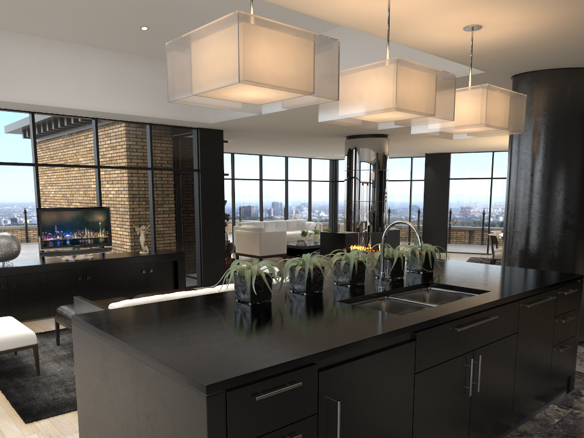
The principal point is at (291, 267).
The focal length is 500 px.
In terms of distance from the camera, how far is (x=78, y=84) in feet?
21.7

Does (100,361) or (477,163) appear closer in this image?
(100,361)

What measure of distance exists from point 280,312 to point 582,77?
3823mm

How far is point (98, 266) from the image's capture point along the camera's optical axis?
690 centimetres

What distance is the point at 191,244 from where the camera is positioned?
873 centimetres

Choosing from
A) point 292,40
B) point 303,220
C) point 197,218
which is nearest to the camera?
point 292,40

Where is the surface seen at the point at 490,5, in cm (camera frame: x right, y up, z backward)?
(118, 155, -298)

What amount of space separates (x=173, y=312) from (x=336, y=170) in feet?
47.8

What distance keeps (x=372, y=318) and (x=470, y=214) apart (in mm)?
12371

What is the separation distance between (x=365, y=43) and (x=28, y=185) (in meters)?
4.84

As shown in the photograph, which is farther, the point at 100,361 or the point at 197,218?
the point at 197,218

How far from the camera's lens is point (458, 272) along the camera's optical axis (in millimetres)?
3667

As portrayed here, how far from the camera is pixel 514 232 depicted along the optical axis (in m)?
4.84

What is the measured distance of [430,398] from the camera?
236 centimetres

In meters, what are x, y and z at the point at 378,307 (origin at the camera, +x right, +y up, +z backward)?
(0.51, -0.23, -2.94)

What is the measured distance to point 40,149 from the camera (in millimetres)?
6975

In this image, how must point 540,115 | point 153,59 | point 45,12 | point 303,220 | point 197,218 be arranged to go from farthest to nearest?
point 303,220, point 197,218, point 153,59, point 45,12, point 540,115

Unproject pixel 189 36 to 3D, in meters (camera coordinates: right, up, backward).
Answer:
(-0.43, 0.96, -2.08)

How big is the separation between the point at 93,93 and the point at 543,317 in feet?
20.2

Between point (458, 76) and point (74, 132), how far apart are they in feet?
17.5

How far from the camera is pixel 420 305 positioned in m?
2.80

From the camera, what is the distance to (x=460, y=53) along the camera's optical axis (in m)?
3.99
